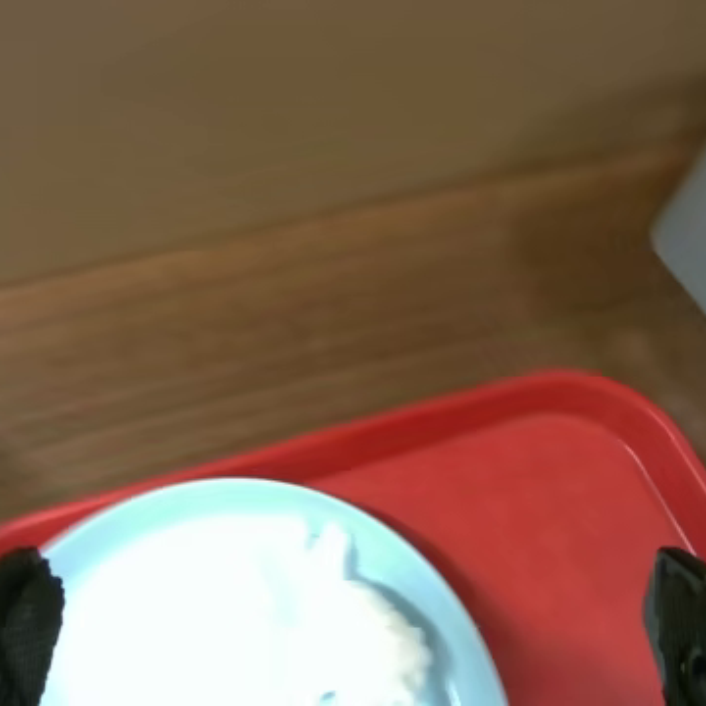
(1) Compute the distance between the fingertips and the red tray at pixel (532, 473).
Solution: 183 millimetres.
